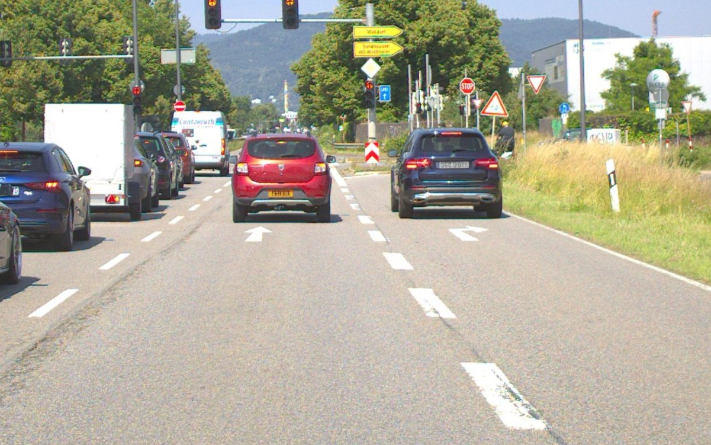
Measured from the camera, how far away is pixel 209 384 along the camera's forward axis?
41.0 ft

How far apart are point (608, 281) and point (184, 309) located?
5177 mm

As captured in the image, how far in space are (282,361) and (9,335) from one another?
9.25ft

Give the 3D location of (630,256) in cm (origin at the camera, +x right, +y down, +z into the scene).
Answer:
(342, 42, 2537)

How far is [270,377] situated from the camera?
1287cm

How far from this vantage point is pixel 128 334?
51.4 feet

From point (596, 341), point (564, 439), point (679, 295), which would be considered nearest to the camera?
point (564, 439)

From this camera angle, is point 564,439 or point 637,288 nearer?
point 564,439

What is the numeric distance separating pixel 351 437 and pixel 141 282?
1079 cm

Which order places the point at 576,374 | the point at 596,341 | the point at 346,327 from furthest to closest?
the point at 346,327, the point at 596,341, the point at 576,374

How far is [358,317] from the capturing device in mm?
17120

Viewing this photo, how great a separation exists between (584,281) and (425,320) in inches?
187

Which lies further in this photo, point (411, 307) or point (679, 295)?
point (679, 295)

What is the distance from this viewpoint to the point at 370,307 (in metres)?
18.1

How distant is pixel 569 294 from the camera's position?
63.9 ft

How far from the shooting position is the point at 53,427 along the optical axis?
10.8 metres

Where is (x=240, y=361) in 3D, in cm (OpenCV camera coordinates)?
(-78, 93, 1375)

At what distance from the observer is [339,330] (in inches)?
629

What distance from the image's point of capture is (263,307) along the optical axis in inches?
706

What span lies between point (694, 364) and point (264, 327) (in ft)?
12.7

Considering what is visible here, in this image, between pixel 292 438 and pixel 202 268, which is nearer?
pixel 292 438

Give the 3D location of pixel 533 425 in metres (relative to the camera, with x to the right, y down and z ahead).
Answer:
(0.94, 1.07, 10.83)

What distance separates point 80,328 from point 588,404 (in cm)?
566
